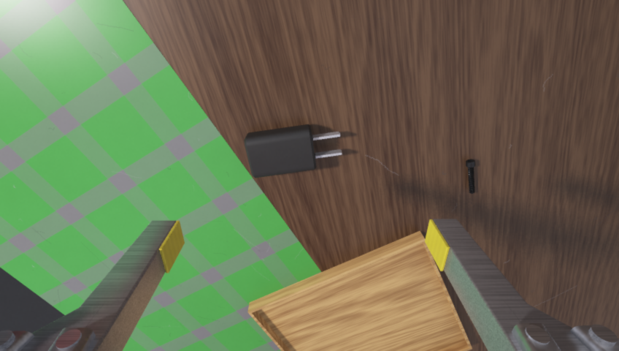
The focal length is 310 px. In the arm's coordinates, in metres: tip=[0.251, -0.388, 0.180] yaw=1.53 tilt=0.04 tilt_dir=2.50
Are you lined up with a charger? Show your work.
Charger: pixel (285, 150)
Spot straight below the gripper: (301, 148)
Gap right in the picture ~ -0.011 m
Gap up in the picture ~ -0.001 m
Picture right, in the arm's axes = (cos(yaw), sin(yaw)) = (cos(1.53), sin(1.53)) = (0.041, 0.999)
Picture up, in the arm's axes = (-sin(yaw), cos(yaw)) = (-0.999, 0.041)
Move = gap right * picture right + gap up * picture up = -0.011 * (0.041, 0.999) + (-0.001) * (-0.999, 0.041) = (0.001, -0.011) m
New position = tip + move = (0.251, -0.388) + (0.001, -0.011) = (0.252, -0.399) m
Distance to move = sqrt(0.001**2 + (-0.011)**2) = 0.011 m
Lined up (within 0.02 m)? 0.011 < 0.02, so yes
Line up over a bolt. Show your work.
Bolt: pixel (471, 175)
Spot straight below the gripper: (301, 148)
Gap right in the picture ~ 0.122 m
Gap up in the picture ~ -0.027 m
Picture right, in the arm's axes = (cos(yaw), sin(yaw)) = (cos(1.53), sin(1.53)) = (0.041, 0.999)
Picture up, in the arm's axes = (-sin(yaw), cos(yaw)) = (-0.999, 0.041)
Move = gap right * picture right + gap up * picture up = 0.122 * (0.041, 0.999) + (-0.027) * (-0.999, 0.041) = (0.032, 0.121) m
New position = tip + move = (0.251, -0.388) + (0.032, 0.121) = (0.283, -0.267) m
Distance to move = sqrt(0.032**2 + 0.121**2) = 0.125 m
Lined up before the move (within 0.02 m)? 0.125 >= 0.02, so no
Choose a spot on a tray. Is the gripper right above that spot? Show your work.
Tray: pixel (367, 306)
Spot straight below the gripper: (301, 148)
Gap right in the picture ~ 0.058 m
Gap up in the picture ~ -0.158 m
Picture right, in the arm's axes = (cos(yaw), sin(yaw)) = (cos(1.53), sin(1.53)) = (0.041, 0.999)
Picture up, in the arm's axes = (-sin(yaw), cos(yaw)) = (-0.999, 0.041)
Move = gap right * picture right + gap up * picture up = 0.058 * (0.041, 0.999) + (-0.158) * (-0.999, 0.041) = (0.160, 0.051) m
New position = tip + move = (0.251, -0.388) + (0.160, 0.051) = (0.411, -0.337) m
Distance to move = sqrt(0.160**2 + 0.051**2) = 0.168 m
Lined up (within 0.02 m)? 0.168 >= 0.02, so no
